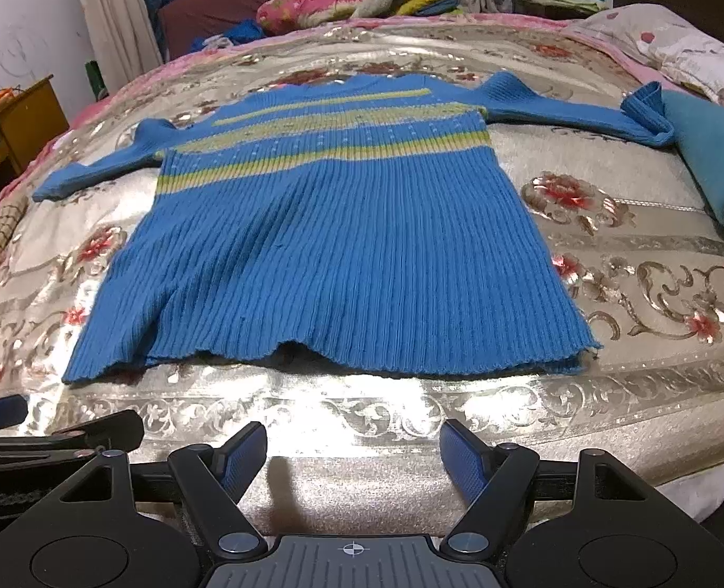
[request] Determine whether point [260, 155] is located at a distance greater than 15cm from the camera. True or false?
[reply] True.
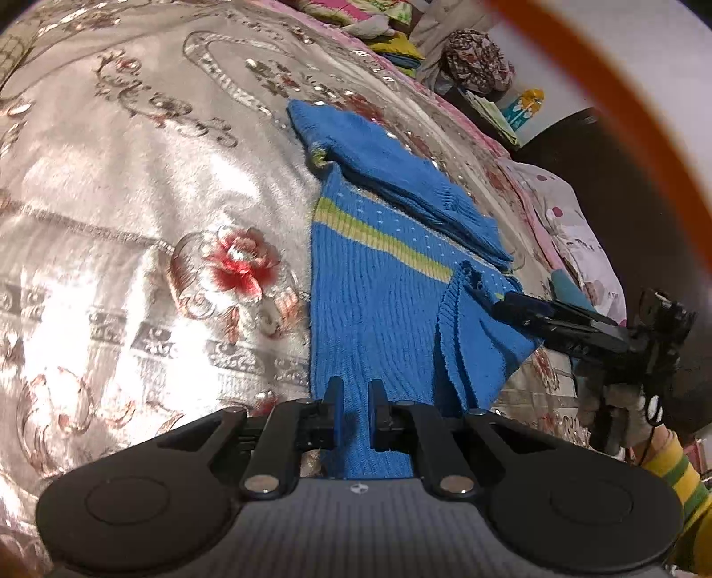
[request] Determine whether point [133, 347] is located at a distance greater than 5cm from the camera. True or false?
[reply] True.
